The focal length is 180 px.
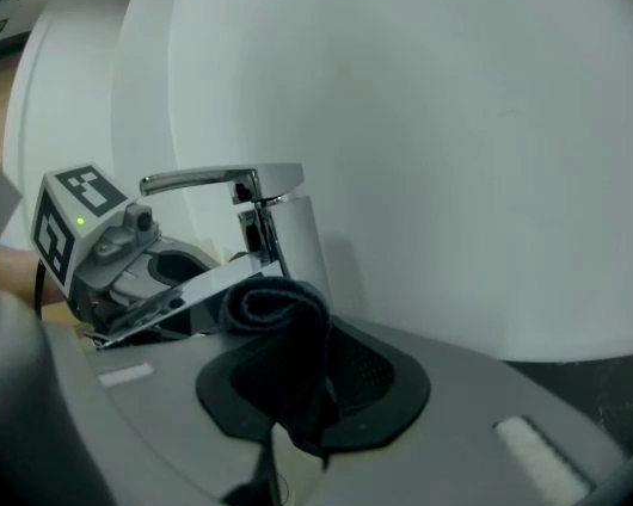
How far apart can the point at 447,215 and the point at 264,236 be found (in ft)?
0.421

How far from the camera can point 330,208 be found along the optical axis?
0.564ft

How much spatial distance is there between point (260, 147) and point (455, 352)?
0.312 m

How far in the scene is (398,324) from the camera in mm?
172

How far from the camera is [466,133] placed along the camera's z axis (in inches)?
3.19

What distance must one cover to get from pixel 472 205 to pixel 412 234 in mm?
49

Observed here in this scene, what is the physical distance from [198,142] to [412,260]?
1.421ft

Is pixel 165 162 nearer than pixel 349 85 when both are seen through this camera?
No

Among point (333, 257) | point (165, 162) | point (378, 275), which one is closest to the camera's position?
point (378, 275)

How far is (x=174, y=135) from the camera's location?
385 mm

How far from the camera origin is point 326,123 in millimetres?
137

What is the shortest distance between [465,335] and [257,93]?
0.345 m

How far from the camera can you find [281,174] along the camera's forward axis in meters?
0.105

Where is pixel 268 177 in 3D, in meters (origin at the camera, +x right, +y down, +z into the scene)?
(-0.029, -0.044, 0.098)

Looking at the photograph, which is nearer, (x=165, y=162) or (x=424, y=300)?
(x=424, y=300)

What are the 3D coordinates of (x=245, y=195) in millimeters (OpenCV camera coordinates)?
(-44, -35, 103)

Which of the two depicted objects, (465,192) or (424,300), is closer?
(465,192)

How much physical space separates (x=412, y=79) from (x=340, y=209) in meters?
0.122

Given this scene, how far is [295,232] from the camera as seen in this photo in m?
0.116

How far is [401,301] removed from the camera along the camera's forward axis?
16.2cm

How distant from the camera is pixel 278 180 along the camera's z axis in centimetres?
10.4

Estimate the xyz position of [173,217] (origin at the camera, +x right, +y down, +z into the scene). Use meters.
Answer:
(-0.438, -0.097, 0.461)

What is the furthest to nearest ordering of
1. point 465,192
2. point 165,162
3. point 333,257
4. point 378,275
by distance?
point 165,162 > point 333,257 > point 378,275 > point 465,192
